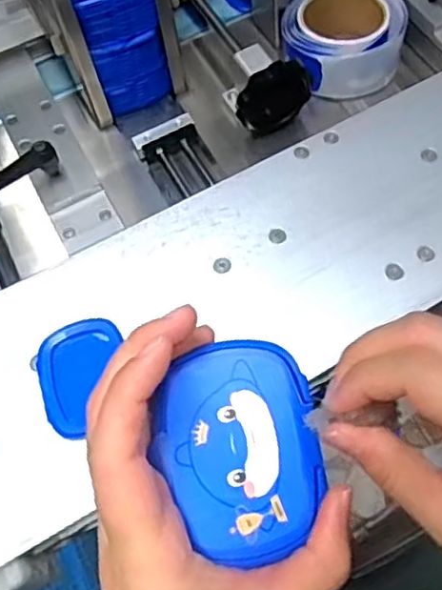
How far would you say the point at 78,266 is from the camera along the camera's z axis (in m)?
0.505

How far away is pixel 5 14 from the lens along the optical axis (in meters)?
0.609

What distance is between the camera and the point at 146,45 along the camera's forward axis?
0.558 m

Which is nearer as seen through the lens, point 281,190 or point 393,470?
point 393,470

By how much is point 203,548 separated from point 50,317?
0.922 feet

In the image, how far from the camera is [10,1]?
0.610 meters

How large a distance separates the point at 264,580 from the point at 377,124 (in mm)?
414

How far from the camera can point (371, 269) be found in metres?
0.485

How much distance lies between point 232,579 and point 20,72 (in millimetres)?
506

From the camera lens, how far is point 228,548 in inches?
9.74

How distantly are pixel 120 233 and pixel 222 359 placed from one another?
277mm

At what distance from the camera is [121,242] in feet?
1.675

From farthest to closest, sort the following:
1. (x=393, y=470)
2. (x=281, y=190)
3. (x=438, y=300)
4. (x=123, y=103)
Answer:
1. (x=123, y=103)
2. (x=281, y=190)
3. (x=438, y=300)
4. (x=393, y=470)

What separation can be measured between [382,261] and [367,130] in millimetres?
129

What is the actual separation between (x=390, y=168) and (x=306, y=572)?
0.366 meters

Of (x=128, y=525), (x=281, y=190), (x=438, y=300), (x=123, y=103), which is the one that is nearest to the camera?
(x=128, y=525)

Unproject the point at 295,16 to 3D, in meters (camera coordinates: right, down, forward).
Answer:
(0.071, -0.265, 0.584)

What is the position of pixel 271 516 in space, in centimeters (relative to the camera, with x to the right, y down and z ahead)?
(1.9, 8.2, 24.8)

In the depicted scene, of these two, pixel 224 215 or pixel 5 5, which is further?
pixel 5 5

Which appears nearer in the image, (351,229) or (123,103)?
(351,229)

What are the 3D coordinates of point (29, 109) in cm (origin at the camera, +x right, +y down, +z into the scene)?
(-17.2, -16.7, 57.4)

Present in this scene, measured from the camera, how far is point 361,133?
53.7cm

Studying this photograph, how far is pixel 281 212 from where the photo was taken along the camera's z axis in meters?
0.510
